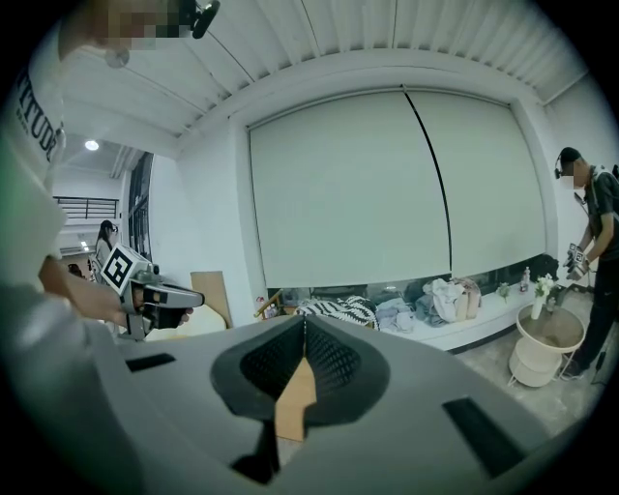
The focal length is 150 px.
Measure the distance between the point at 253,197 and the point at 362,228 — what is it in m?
1.099

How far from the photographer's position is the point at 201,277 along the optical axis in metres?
1.481

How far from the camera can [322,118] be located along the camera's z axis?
1.147 metres

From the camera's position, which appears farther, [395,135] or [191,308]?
[395,135]

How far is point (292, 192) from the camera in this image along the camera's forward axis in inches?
51.00

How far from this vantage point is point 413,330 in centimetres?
89.5

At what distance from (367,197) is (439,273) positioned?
0.894 meters

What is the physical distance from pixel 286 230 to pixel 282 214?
159 millimetres

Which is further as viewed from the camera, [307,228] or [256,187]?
[256,187]

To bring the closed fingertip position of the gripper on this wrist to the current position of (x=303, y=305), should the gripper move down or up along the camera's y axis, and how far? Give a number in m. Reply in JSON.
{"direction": "down", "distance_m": 0.384}

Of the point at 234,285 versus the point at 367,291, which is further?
the point at 367,291

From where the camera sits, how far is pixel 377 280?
3.750ft

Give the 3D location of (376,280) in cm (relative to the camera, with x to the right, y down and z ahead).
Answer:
(57.4, 30.2, 114.5)

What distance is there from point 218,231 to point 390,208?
5.219 ft

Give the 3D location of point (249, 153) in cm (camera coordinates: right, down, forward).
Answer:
(-65.3, -101.5, 140.3)

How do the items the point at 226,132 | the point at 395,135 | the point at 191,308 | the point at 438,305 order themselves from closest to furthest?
the point at 191,308, the point at 438,305, the point at 395,135, the point at 226,132

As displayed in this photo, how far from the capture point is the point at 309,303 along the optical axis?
1.004 meters

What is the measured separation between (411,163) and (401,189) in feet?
0.814

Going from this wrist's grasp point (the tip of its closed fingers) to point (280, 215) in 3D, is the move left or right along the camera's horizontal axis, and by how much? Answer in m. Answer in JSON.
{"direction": "left", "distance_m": 0.248}

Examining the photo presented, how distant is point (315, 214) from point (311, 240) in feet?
0.755

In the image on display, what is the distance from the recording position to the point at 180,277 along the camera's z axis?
165.1 cm

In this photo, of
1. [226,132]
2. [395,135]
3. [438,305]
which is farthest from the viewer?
[226,132]

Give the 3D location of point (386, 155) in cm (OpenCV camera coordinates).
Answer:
(65.5, -75.3, 103.1)

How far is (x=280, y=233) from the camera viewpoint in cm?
136.2

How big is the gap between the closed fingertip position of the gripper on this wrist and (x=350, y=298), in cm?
97.2

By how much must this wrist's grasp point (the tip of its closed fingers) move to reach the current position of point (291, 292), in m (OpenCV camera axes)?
(-0.211, 0.574, 1.765)

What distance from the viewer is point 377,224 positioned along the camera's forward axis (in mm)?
1110
